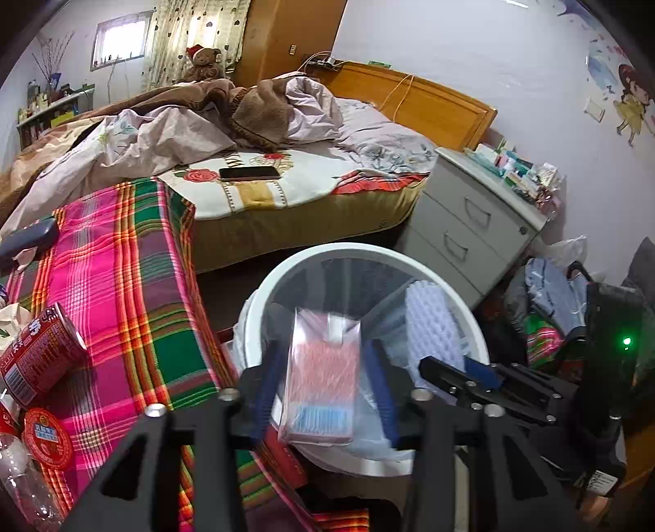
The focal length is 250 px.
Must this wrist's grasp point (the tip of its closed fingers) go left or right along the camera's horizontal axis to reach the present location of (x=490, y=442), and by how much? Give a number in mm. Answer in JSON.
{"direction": "right", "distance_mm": 48}

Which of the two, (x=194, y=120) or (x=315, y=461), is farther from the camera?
(x=194, y=120)

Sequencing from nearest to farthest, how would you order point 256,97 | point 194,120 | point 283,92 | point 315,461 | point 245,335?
point 315,461
point 245,335
point 194,120
point 256,97
point 283,92

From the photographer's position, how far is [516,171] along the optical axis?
2.015 feet

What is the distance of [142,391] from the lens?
0.136m

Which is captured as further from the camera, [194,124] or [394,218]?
[394,218]

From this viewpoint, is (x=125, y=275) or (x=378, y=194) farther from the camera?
(x=378, y=194)

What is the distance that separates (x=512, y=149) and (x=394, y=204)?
2.136 ft

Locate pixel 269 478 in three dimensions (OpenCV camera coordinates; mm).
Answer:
(-35, 129, 126)

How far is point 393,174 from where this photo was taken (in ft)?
2.566

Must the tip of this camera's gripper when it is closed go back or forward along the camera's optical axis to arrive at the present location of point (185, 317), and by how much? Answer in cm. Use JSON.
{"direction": "forward", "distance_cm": 5.7}

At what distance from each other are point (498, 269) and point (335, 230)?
0.504 meters

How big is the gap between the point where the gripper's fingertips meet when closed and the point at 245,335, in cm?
8.0

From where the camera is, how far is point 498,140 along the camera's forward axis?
785mm

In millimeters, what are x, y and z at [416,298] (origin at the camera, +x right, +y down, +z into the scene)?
(78, 13, 203)

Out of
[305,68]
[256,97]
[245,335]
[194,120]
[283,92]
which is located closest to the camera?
[245,335]

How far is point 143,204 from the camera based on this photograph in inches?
10.45

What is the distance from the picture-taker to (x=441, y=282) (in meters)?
0.278

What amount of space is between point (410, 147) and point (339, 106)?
0.524m

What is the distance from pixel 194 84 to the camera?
56.9 cm

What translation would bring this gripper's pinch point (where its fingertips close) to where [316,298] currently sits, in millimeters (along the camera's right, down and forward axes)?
(-9, -15, 178)

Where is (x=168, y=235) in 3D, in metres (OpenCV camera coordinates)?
(-0.176, -0.053, 0.243)

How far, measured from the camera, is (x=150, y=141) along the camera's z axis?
0.470 meters

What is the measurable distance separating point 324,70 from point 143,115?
1.437m

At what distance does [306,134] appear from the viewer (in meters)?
0.762

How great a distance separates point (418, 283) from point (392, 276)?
0.100 m

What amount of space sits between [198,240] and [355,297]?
368mm
